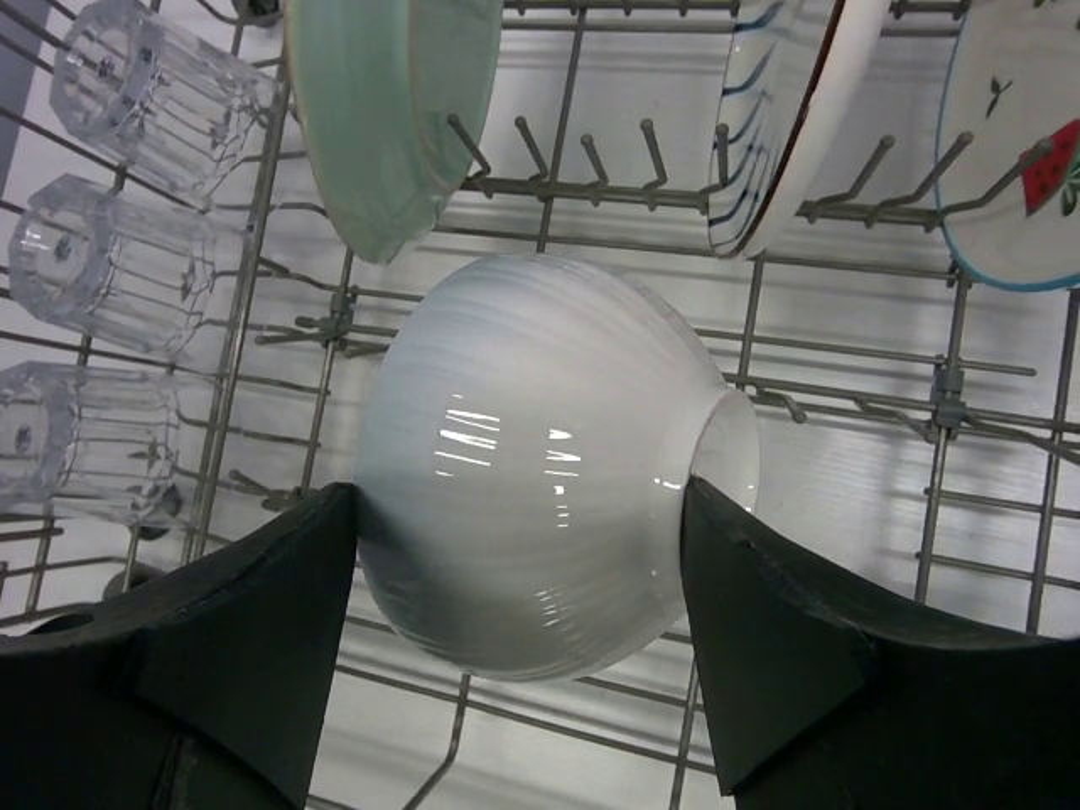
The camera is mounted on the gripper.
### For my lab report, what is the width of the glossy white bowl seen at (545, 405)?
3.2 inches

### I want the one farther from the camera, the plate seen at (380, 71) or the glossy white bowl seen at (545, 405).
the plate

